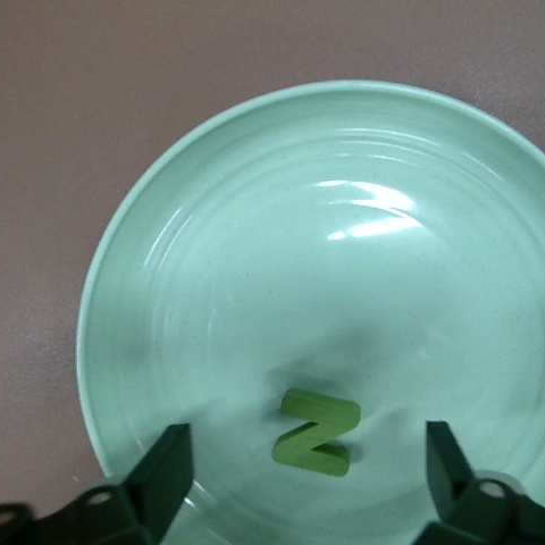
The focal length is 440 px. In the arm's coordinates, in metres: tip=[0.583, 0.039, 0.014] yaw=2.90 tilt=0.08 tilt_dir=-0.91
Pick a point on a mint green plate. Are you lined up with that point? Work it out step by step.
Mint green plate: at (363, 243)
Going straight down, the gripper lands at: (311, 425)
Error right in the image ≈ 0.022 m
Error up in the image ≈ 0.071 m
Image right, in the arm's axes = (cos(yaw), sin(yaw)) = (cos(2.90), sin(2.90)) = (-0.971, 0.239)
Image up, in the arm's axes = (-sin(yaw), cos(yaw)) = (-0.239, -0.971)
Move = error right × image right + error up × image up = 0.022 × (-0.971, 0.239) + 0.071 × (-0.239, -0.971) = (-0.038, -0.064) m
Target = tip + move = (0.583, 0.039) + (-0.038, -0.064) = (0.545, -0.025) m
Distance to move = √((-0.038)² + (-0.064)²) = 0.074 m
Lined up (within 0.02 m)? 0.074 ≥ 0.02, so no
